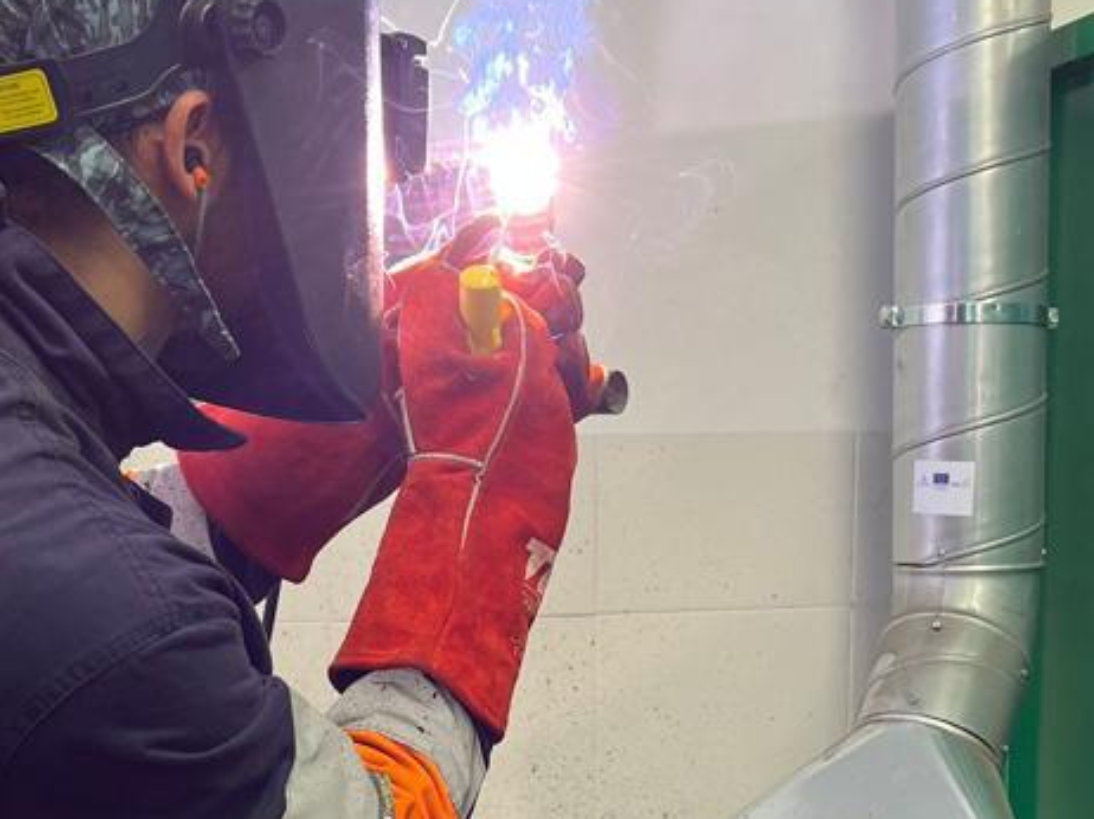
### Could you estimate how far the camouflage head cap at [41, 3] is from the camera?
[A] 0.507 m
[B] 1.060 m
[B] 1.060 m

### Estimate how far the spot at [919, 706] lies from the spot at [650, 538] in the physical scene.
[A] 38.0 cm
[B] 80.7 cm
[A] 38.0 cm

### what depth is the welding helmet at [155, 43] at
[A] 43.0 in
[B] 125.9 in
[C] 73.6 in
[A] 43.0 in

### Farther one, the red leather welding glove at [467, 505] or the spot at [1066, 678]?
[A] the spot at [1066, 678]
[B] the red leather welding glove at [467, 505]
[A] the spot at [1066, 678]

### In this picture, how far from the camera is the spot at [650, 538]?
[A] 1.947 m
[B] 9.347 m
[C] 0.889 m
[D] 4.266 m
[A] 1.947 m

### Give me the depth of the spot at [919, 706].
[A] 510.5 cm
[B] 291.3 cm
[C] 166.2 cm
[C] 166.2 cm

